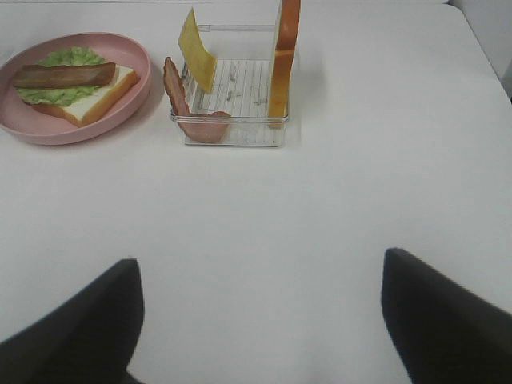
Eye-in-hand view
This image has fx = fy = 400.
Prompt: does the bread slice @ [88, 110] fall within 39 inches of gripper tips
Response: yep

